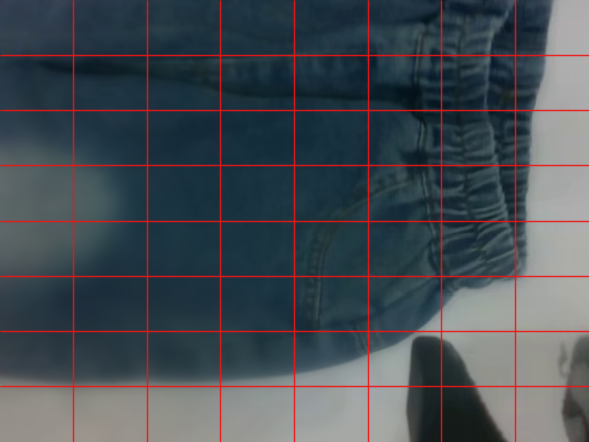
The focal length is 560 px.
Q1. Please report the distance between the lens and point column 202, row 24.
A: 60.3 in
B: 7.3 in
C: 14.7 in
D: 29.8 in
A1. C

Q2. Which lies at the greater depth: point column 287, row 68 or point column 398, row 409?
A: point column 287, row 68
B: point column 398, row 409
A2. A

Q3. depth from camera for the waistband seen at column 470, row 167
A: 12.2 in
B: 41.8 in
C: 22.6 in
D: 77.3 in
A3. A

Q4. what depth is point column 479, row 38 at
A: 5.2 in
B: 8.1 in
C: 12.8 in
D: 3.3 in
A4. C

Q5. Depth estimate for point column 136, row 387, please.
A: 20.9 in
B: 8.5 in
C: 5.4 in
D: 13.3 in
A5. D

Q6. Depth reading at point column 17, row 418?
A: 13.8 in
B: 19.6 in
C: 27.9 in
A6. A

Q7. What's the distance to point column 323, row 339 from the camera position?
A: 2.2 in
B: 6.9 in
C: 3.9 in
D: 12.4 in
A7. D

